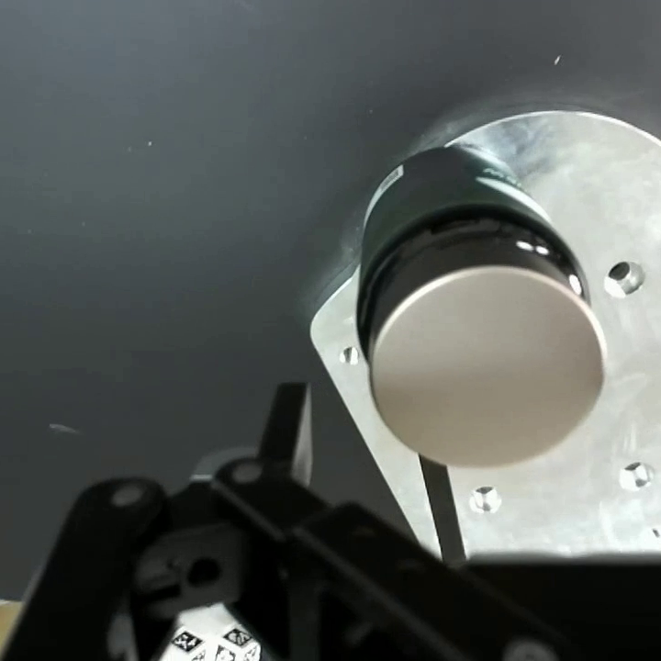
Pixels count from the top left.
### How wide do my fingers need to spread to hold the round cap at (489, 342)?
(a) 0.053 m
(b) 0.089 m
a

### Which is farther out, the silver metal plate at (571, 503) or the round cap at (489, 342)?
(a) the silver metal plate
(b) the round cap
a

